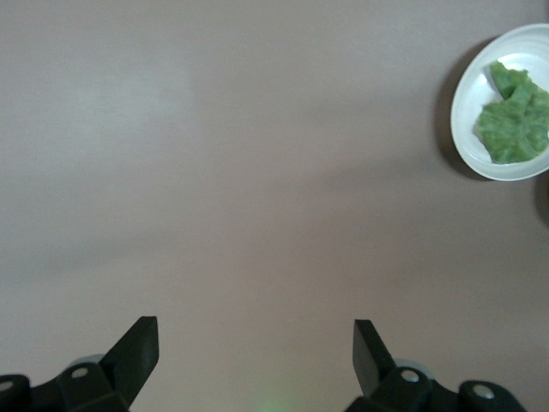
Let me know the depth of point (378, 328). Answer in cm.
approximately 56 cm

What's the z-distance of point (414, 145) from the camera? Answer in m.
approximately 0.47 m

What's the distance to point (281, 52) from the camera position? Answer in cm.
approximately 43 cm

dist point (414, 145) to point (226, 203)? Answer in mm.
approximately 282 mm

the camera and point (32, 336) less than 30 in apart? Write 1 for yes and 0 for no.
1

